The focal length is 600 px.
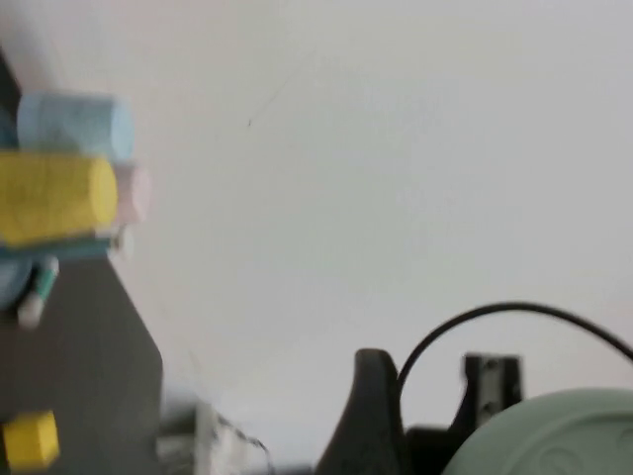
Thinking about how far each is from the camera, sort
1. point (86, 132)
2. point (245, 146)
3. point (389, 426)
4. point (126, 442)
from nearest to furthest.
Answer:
point (389, 426)
point (86, 132)
point (245, 146)
point (126, 442)

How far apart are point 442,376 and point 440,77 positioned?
25.14 inches

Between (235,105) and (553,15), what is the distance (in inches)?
14.36

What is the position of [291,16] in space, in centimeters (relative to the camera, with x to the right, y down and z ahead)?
(-2.9, -24.0, 64.0)

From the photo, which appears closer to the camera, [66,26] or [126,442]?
[66,26]

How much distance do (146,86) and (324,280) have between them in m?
0.414

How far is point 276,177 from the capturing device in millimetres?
809

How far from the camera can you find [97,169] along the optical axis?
0.541 meters

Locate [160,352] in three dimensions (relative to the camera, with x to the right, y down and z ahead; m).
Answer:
(-0.300, 0.208, 1.145)

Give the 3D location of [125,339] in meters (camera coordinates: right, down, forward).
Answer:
(-0.337, 0.169, 1.053)

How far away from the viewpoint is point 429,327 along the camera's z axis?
105.8 centimetres

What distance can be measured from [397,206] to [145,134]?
0.349m

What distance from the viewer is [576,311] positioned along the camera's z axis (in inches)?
39.59

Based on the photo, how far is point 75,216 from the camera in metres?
0.533

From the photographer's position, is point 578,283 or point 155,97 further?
point 578,283

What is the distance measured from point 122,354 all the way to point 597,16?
860 mm

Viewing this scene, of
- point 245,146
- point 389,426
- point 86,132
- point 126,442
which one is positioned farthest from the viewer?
point 126,442

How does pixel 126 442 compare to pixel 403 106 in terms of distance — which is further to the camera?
pixel 126 442

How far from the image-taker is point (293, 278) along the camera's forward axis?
0.966m

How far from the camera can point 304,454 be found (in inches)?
56.92

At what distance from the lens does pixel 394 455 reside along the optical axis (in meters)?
0.078

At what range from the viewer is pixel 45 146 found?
1.899 ft

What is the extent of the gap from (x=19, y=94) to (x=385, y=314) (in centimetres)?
63.7
